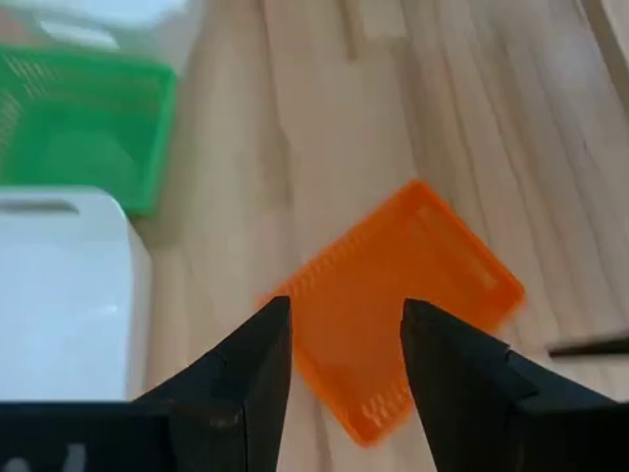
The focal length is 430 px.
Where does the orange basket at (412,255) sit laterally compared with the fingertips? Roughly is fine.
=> right by 7 centimetres
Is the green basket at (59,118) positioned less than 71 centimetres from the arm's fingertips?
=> yes
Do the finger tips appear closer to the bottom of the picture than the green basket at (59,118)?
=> yes
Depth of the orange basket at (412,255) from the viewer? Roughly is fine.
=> about 35 centimetres
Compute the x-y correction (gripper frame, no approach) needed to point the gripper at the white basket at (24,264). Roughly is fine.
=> left by 23 centimetres and down by 7 centimetres
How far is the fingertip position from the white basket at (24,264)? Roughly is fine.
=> about 31 centimetres
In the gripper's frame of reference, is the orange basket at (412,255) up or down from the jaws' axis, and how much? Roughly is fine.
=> down by 8 centimetres
